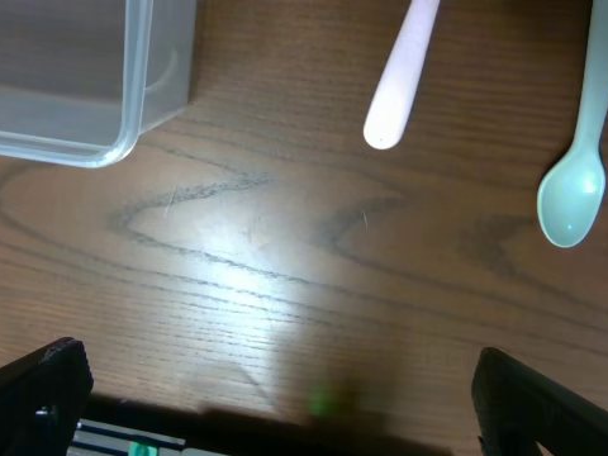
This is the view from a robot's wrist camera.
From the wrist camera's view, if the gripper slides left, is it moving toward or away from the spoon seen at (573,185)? away from
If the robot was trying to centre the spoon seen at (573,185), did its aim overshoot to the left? yes
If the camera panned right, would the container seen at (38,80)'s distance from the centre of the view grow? yes
